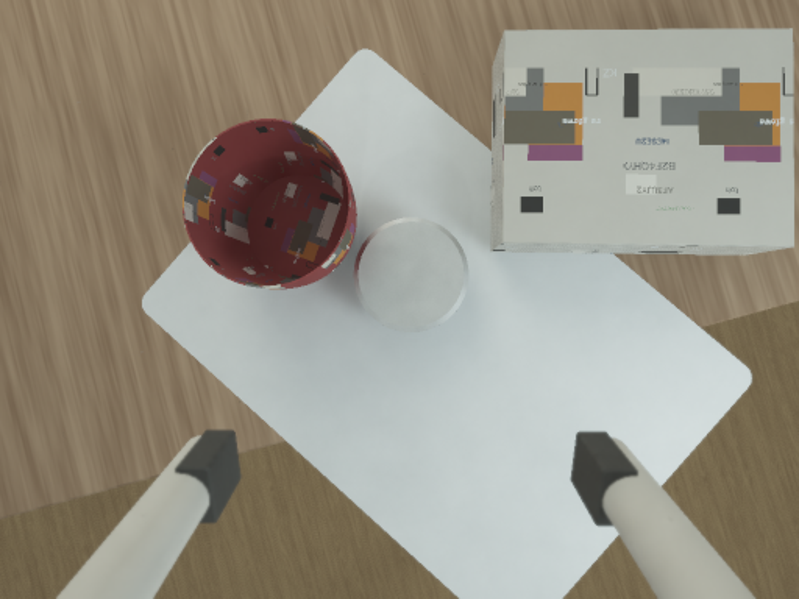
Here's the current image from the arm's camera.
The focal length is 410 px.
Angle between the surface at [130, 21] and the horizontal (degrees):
0 deg
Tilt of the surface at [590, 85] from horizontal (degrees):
0 deg
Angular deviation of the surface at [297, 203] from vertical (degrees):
90 deg
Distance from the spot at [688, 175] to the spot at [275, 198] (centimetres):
30.7 cm
